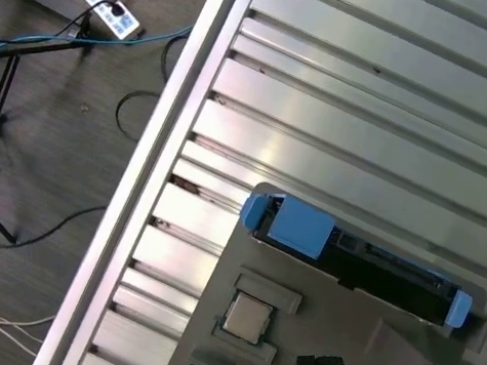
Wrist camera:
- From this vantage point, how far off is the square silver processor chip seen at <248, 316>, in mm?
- 328 millimetres
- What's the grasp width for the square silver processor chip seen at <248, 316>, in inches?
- 1.3 inches
